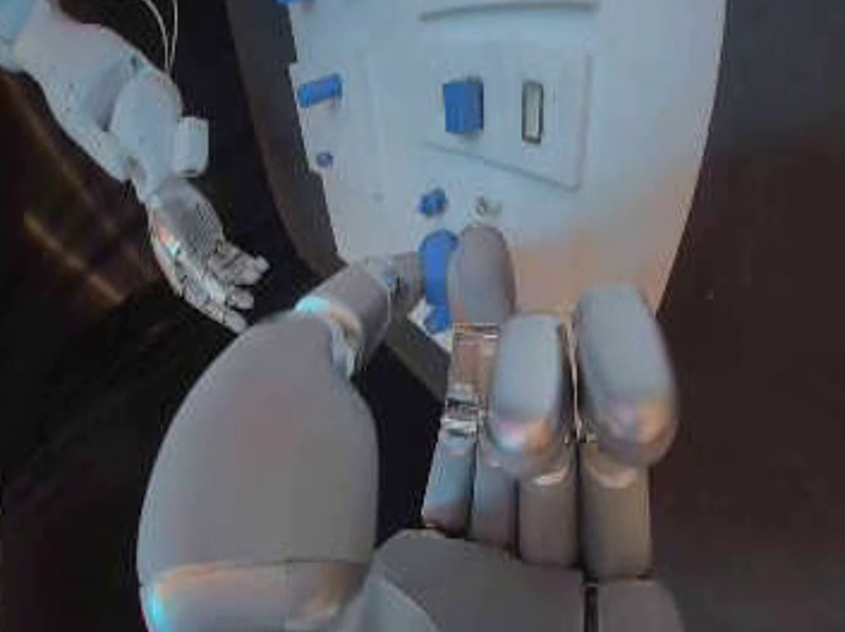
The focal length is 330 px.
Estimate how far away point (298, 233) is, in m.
0.560
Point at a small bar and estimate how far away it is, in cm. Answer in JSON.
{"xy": [319, 92], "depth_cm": 22.8}
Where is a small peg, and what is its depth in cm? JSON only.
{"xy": [434, 202], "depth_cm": 22.1}
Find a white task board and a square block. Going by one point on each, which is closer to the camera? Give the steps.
White task board: pixel (625, 63), depth: about 9.6 cm
Square block: pixel (465, 106), depth: about 14.8 cm
Depths: 9.6 < 14.8
Closer to the camera: white task board
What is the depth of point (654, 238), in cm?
12.2
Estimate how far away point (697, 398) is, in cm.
13.4
